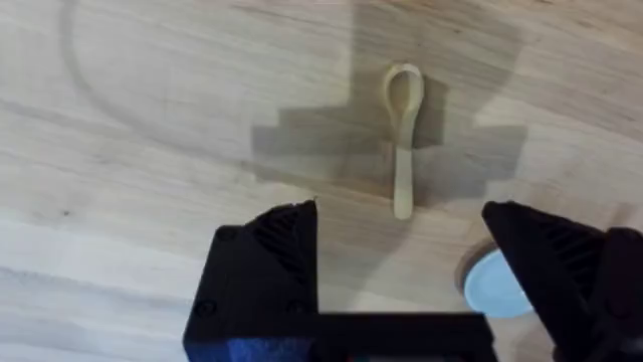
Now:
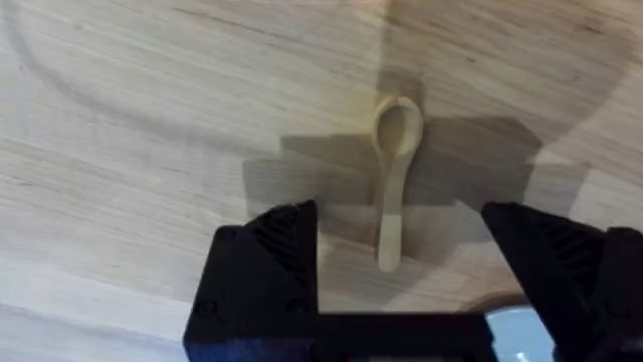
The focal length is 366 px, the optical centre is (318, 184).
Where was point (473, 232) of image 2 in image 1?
[476, 181]
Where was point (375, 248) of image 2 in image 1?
[390, 201]
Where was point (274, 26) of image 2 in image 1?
[306, 13]
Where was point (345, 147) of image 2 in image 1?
[362, 109]
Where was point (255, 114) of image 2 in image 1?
[291, 85]
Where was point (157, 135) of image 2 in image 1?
[212, 108]
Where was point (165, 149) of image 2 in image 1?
[218, 120]
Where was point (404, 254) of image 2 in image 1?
[415, 204]
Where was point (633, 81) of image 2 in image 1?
[582, 40]
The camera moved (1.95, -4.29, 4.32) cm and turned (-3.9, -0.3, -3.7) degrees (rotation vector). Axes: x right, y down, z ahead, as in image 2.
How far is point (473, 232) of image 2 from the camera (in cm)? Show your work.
Match in image 1: (476, 181)
Lens distortion: small
Corrected for the turn = (476, 181) rotated by (3.9, 0.3, 3.7) degrees = (479, 166)
Disparity in y = 166 - 232 = -66 px
Pixels from centre = 166 - 184 = -18 px
Depth = (focal length * move down - pixels from centre * move ahead) / disparity = (366 * (-4.29) - (-18) * 4.32) / (-66) = (-1570.14 - (-77.76)) / (-66) = -1492.38 / (-66) = 22.6 cm
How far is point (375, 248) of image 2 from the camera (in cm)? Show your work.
Match in image 1: (390, 201)
Lens distortion: small
Corrected for the turn = (390, 201) rotated by (3.9, 0.3, 3.7) degrees = (391, 181)
Disparity in y = 181 - 248 = -67 px
Pixels from centre = 181 - 184 = -3 px
Depth = (focal length * move down - pixels from centre * move ahead) / disparity = (366 * (-4.29) - (-3) * 4.32) / (-67) = (-1570.14 - (-12.96)) / (-67) = -1557.18 / (-67) = 23.2 cm
